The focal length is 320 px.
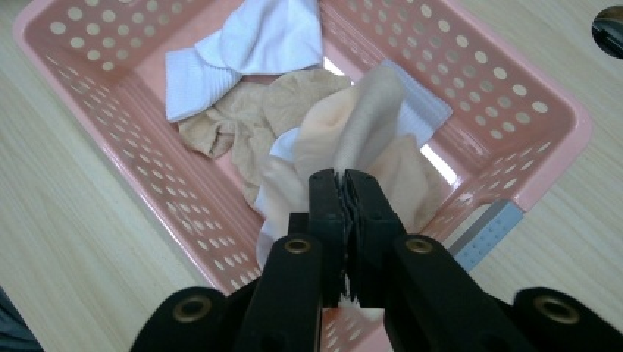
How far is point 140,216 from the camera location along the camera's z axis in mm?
260

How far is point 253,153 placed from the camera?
9.70 inches

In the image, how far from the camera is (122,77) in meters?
0.28

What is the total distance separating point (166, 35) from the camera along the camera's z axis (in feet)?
0.92

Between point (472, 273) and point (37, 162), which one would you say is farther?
point (37, 162)

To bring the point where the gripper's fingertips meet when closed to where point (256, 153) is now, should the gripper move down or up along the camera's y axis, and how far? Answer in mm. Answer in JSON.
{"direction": "up", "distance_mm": 24}

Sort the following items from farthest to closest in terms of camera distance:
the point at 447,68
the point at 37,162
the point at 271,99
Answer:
1. the point at 37,162
2. the point at 271,99
3. the point at 447,68

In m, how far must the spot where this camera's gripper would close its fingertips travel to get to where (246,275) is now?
0.12

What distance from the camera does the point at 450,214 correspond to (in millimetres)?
216

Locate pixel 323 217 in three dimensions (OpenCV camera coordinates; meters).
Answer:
(0.003, 0.011, 0.080)

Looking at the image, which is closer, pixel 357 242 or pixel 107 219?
pixel 357 242

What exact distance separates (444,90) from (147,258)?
26.7cm

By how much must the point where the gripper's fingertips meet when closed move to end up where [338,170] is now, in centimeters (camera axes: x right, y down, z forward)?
(0.3, -0.8, 1.9)

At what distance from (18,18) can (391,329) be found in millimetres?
279

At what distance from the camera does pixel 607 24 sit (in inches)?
10.71

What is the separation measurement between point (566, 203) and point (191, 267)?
0.29 m

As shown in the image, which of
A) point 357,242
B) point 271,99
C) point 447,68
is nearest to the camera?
point 357,242

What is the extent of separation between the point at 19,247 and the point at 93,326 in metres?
0.09

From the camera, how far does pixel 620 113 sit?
0.822 ft

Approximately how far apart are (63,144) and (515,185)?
0.34 m

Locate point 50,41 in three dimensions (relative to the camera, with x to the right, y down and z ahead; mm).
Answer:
(-178, -92, 217)

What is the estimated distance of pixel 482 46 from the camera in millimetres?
187

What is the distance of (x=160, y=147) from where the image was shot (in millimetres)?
261

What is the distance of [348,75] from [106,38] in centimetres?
19.2

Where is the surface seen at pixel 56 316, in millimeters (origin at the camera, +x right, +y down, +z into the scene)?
(-202, 112, 252)

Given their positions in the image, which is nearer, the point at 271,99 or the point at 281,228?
the point at 281,228

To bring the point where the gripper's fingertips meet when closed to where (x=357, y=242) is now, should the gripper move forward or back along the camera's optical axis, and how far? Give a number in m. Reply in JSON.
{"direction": "back", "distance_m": 0.032}
